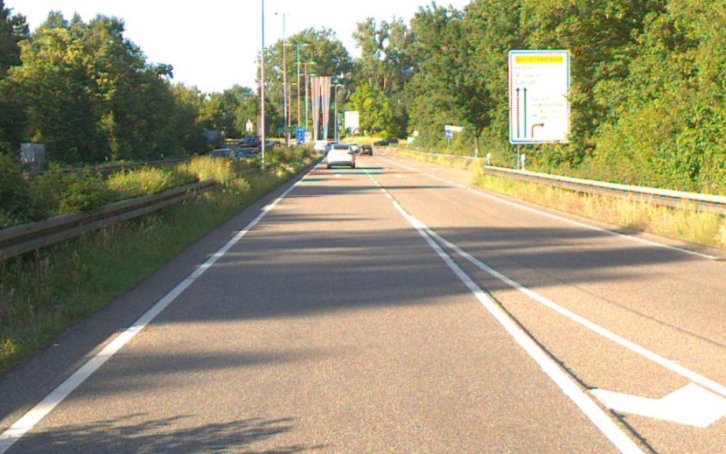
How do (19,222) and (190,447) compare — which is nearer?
(190,447)

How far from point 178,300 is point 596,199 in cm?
1995

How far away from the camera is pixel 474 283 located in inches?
671

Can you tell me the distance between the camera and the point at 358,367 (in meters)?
10.4

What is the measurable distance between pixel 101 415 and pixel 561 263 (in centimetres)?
1236

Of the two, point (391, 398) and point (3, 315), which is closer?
point (391, 398)

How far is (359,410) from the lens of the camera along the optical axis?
8.74 metres

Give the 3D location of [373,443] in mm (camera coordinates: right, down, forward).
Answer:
(58, 1116, 7692)

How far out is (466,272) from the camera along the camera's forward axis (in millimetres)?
18550

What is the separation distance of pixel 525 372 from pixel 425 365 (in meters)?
0.74

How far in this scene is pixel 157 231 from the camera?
71.7ft

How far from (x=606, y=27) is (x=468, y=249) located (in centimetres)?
3743

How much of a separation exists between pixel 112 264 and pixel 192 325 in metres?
4.63

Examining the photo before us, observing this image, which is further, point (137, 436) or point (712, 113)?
point (712, 113)

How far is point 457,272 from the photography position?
1853cm

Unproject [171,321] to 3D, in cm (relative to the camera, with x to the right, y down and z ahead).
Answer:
(-175, 82, 1299)

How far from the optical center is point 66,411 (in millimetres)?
8518

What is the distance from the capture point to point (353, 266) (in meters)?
19.3

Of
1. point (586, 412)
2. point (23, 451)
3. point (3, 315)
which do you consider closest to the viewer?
point (23, 451)

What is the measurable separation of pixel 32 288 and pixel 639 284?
23.7 feet

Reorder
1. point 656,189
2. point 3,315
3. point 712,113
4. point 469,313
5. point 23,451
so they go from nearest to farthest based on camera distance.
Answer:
point 23,451, point 3,315, point 469,313, point 656,189, point 712,113

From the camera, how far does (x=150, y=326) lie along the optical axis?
12709mm

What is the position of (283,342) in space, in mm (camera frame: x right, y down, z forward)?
(-647, 898, 11649)
